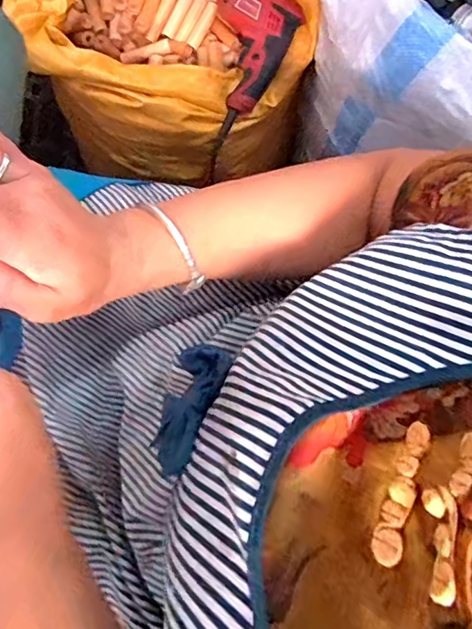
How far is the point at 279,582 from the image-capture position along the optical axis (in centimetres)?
24.8

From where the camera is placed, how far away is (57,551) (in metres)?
0.278

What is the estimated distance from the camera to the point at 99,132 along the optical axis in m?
0.733

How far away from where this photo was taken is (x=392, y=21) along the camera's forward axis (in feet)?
1.549

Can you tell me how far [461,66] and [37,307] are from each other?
0.459 meters

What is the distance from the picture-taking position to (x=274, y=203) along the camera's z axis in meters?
0.353

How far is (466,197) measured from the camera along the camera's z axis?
288 mm

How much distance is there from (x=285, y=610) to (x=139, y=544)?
8.83 inches

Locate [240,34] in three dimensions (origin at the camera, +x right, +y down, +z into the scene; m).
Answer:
(0.007, -0.421, 0.681)

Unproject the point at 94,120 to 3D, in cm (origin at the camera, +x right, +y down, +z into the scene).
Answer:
(-21.7, -29.9, 70.4)

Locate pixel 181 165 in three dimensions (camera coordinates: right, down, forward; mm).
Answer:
(-89, -241, 759)

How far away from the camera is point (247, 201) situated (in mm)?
354

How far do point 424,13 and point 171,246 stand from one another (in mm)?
375

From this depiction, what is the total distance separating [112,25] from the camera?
684mm

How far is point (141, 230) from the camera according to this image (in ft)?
1.016
